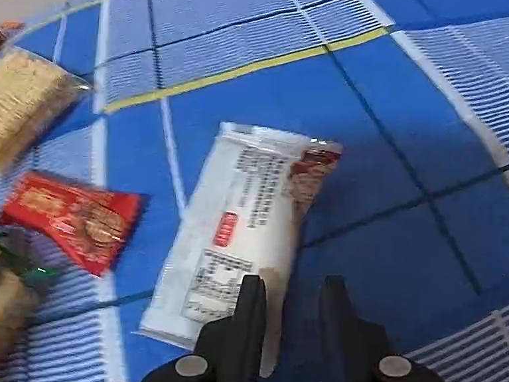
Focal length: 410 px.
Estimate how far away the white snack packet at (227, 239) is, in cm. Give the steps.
True span ≈ 4.4 cm
Opposite edges: (180, 226), (294, 259)
Apparent span = √((294 − 180)² + (259 − 226)²) = 119 px
Distance = focal length × true span / apparent span = 410 × 4.4 / 119 = 15.2 cm
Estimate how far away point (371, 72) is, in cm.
20.6
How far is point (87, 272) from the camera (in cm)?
14.8
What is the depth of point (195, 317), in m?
0.128
